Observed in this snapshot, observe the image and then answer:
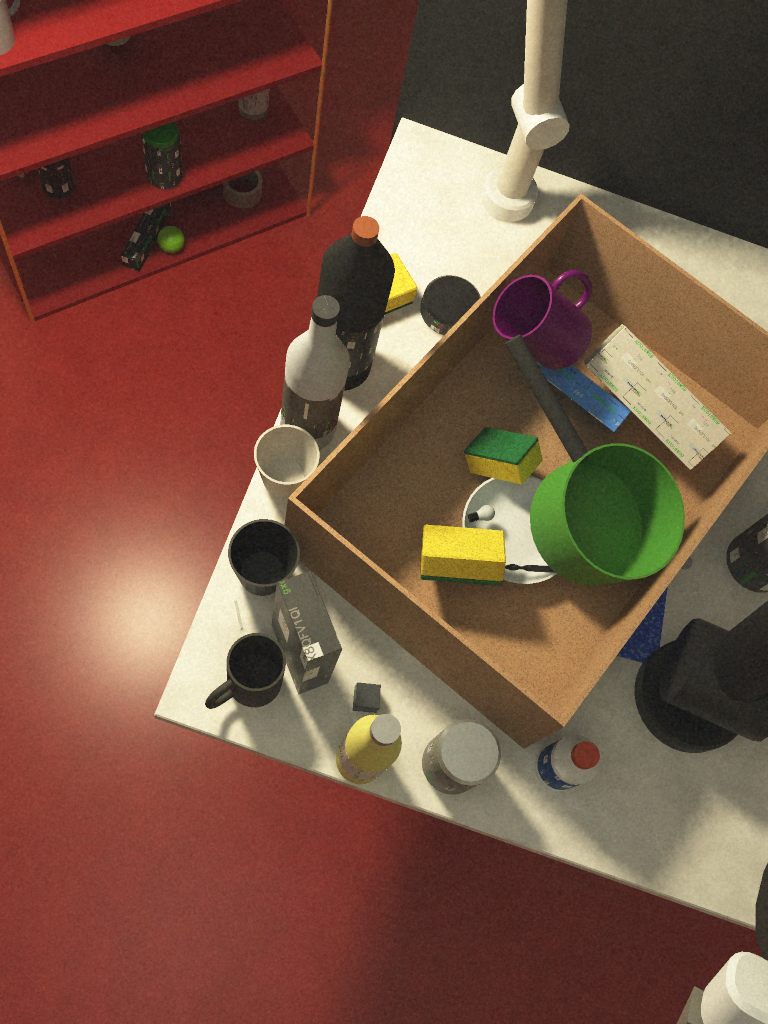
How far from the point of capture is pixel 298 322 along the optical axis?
2433 mm

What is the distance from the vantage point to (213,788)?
203.1 centimetres

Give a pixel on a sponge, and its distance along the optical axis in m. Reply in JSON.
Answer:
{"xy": [463, 555], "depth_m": 1.254}

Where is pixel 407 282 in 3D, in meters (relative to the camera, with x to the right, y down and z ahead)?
(0.033, -0.325, 1.455)

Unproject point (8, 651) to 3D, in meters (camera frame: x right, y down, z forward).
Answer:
(-0.758, 0.281, 2.072)

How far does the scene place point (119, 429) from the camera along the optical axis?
227.5cm

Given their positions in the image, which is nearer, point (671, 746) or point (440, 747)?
point (440, 747)

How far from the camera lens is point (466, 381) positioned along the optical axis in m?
1.454

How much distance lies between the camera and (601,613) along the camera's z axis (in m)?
1.356

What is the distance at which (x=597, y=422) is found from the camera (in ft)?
4.785

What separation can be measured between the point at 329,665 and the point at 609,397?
1.725ft

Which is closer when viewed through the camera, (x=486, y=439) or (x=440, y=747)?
(x=440, y=747)

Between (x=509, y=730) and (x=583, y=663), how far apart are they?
135 mm

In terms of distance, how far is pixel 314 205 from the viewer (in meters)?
2.558

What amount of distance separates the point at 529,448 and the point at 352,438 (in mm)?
256

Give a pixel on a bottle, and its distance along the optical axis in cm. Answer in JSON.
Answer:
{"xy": [369, 748], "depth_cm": 108.0}

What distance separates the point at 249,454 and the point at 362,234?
1194mm

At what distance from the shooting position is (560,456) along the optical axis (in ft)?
4.696

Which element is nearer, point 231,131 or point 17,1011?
point 17,1011
